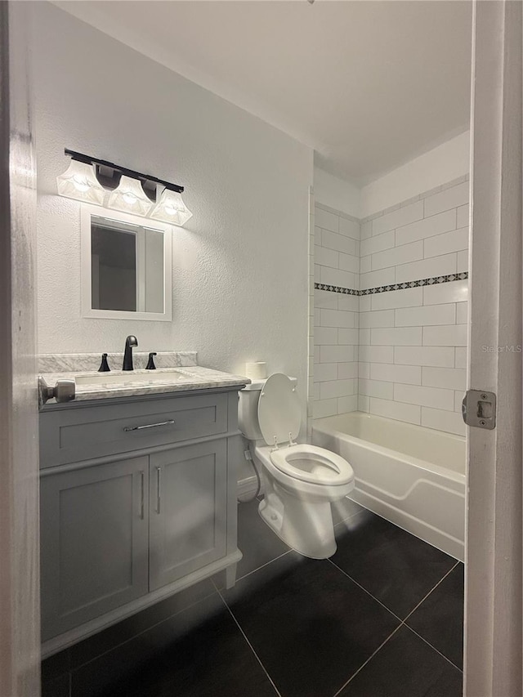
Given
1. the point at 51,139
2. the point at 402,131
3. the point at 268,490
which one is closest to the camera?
the point at 51,139

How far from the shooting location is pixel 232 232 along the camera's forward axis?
1.95 metres

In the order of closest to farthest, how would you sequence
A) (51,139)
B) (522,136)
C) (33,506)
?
(522,136), (33,506), (51,139)

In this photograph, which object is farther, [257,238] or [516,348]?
[257,238]

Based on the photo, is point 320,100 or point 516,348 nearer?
point 516,348

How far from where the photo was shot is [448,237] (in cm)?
223

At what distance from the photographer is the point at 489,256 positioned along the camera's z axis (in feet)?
1.50

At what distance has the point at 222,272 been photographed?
1908mm

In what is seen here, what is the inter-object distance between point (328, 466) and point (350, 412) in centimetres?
119

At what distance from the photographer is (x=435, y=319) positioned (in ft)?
7.60

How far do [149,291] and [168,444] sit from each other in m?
0.90

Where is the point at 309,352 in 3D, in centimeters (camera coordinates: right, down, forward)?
(37, 3, 235)

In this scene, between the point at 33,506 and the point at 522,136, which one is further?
the point at 33,506

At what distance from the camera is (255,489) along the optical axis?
2031 mm

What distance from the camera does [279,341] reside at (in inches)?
86.3

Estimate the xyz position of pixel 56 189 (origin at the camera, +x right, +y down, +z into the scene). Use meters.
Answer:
(-0.95, -0.74, 1.41)

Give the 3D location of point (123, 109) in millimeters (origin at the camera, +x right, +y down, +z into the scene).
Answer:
(-711, -1233, 1564)

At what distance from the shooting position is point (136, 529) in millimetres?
1077

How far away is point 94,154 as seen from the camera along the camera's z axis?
149 cm

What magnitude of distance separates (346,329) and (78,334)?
2.12 m

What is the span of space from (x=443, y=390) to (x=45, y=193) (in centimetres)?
271

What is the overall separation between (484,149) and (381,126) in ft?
6.88

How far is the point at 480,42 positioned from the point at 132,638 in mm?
1810
